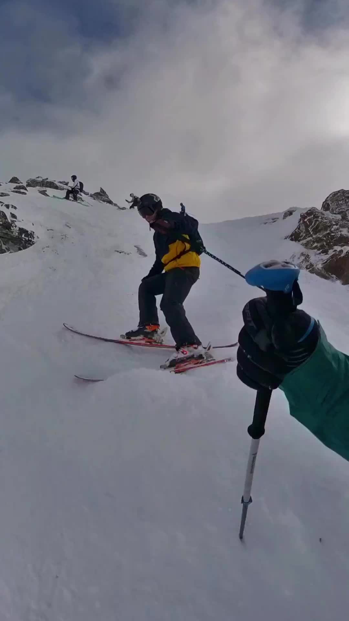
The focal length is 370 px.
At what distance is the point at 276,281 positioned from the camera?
170cm

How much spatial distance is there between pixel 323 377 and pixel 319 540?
947mm

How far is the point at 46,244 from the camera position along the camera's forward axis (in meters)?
11.9

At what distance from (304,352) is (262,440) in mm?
1141

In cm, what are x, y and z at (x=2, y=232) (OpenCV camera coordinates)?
(-529, -239, 1126)

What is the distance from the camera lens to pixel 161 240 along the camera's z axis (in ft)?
18.5

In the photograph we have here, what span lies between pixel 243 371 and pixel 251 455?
0.49 m

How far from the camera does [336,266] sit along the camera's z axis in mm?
12203

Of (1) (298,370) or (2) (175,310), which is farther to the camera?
(2) (175,310)

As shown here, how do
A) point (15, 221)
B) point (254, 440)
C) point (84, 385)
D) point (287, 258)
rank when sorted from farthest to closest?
point (287, 258), point (15, 221), point (84, 385), point (254, 440)

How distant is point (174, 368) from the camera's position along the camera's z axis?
13.5 feet

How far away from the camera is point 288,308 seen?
5.84ft

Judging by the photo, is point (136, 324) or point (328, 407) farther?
point (136, 324)

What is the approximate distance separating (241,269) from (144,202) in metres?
9.25

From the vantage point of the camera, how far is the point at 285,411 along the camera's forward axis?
10.0 ft

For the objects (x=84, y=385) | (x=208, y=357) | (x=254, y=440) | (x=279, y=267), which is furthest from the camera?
(x=208, y=357)

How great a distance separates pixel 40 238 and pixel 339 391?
39.7 feet

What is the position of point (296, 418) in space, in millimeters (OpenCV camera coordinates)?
(646, 570, 1945)

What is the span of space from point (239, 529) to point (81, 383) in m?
2.12

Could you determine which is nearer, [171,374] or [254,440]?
[254,440]

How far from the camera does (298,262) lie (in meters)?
14.1

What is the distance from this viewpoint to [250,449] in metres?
2.06

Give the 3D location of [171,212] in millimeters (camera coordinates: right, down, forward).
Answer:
(-49, -1407, 5293)
